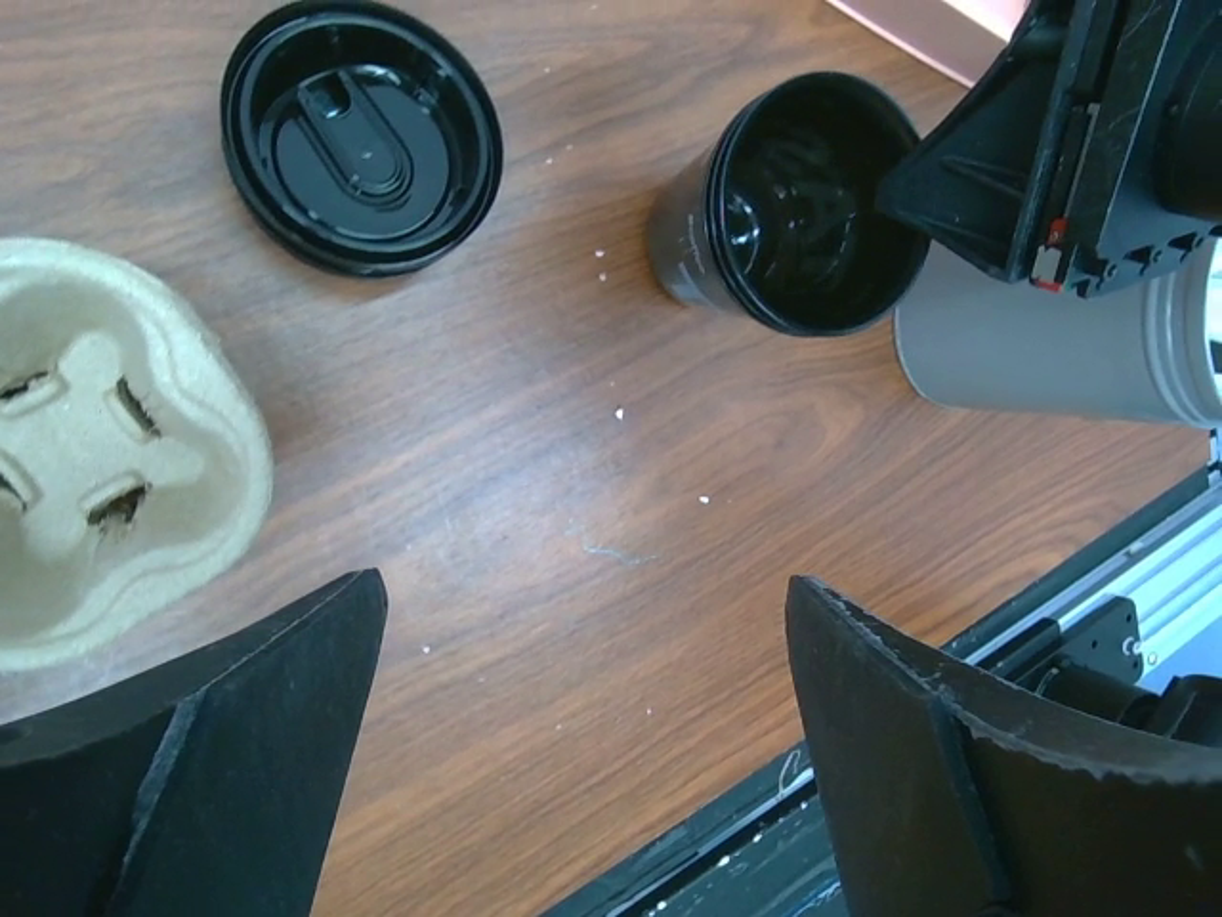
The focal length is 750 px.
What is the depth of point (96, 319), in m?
0.223
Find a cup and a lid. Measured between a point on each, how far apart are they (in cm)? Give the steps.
Cup: pixel (770, 230), depth ≈ 31.3 cm
Lid: pixel (358, 125), depth ≈ 25.9 cm
Gap across the image ≈ 15.6 cm
Depth gap = 31.3 − 25.9 = 5.4 cm
Straight-line distance = √(gap across the image² + depth gap²) = √(15.6² + 5.4²) = 16.5 cm
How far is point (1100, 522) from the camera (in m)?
0.529
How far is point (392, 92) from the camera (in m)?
0.267
